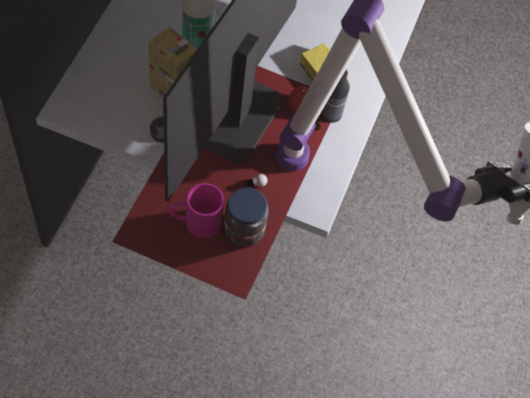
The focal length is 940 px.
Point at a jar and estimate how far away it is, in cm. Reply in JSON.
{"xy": [246, 216], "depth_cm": 194.6}
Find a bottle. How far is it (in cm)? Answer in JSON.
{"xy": [336, 101], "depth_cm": 213.3}
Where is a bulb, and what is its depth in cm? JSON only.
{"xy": [257, 181], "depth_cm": 209.1}
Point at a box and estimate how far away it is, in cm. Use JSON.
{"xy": [167, 59], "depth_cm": 205.5}
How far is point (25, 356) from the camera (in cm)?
260.4
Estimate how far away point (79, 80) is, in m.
2.210
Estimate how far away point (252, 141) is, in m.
2.156
